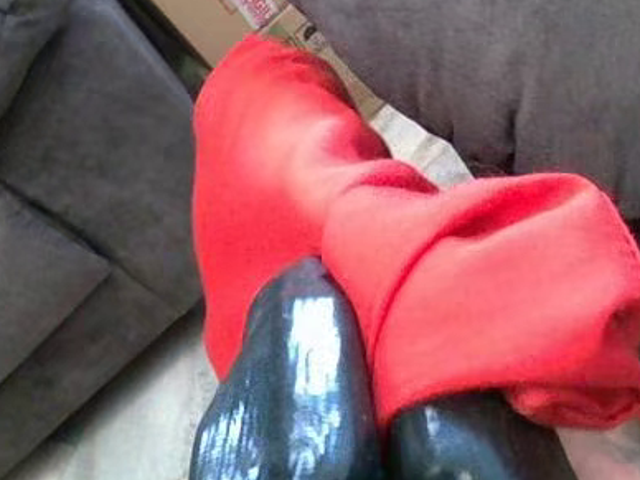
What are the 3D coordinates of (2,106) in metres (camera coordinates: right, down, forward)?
(-0.329, -0.138, 0.697)

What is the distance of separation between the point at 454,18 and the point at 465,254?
144 mm

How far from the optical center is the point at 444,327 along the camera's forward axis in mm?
61

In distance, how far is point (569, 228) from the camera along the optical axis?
0.202 ft

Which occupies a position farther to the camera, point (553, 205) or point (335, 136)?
point (335, 136)

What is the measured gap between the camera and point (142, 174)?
0.81 m

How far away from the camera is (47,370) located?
2.938 ft

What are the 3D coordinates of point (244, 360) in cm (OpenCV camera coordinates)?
(-0.7, 1.2, 6.3)

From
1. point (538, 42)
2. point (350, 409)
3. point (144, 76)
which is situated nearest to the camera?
point (350, 409)

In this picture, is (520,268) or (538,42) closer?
(520,268)

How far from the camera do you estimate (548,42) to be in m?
0.18

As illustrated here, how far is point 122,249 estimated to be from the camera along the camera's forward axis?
0.85m

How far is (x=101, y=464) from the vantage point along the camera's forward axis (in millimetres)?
986

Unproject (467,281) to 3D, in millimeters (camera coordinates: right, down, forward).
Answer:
(14, 4, 62)

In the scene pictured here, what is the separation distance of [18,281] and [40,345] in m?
0.12

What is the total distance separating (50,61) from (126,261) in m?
0.26

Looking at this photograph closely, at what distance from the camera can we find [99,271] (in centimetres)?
84.5

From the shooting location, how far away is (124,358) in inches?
36.59

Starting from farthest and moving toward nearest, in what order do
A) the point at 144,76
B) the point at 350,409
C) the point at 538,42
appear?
the point at 144,76
the point at 538,42
the point at 350,409

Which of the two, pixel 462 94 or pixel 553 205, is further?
pixel 462 94

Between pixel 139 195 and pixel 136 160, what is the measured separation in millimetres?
45

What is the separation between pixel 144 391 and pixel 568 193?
1.04 m

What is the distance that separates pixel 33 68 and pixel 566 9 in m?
0.65
